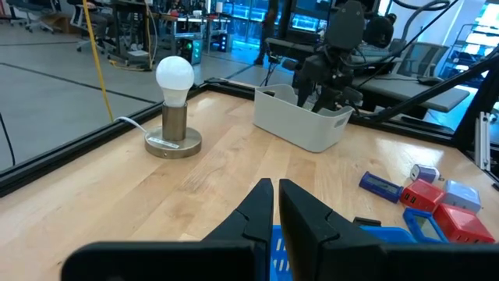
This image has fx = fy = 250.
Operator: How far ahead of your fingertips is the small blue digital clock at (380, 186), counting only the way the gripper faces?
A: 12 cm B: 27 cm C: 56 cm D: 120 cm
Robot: B
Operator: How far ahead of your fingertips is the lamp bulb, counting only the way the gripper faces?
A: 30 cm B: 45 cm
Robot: A
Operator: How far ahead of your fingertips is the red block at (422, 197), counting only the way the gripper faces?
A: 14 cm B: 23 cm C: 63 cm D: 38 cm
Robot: B
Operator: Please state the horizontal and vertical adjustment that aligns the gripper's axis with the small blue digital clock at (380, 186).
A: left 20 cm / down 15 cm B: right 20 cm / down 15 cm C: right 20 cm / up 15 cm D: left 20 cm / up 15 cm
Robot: B
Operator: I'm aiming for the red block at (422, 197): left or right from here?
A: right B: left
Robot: A
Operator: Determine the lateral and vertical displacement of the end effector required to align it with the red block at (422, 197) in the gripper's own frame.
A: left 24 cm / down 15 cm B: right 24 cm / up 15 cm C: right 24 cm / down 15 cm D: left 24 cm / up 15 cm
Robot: C
